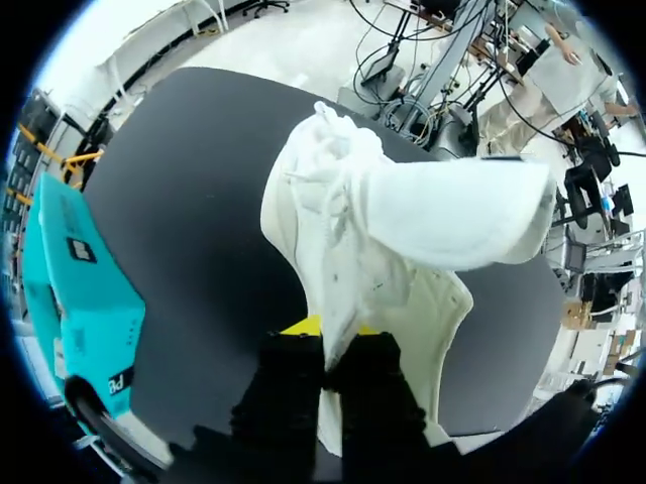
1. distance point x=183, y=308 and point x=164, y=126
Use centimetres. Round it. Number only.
32
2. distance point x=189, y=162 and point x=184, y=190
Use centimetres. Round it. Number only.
5
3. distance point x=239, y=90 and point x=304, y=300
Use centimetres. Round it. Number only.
36
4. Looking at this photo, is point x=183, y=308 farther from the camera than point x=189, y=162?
no
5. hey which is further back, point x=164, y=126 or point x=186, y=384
point x=164, y=126
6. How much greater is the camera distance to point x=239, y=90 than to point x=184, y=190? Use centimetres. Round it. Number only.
4
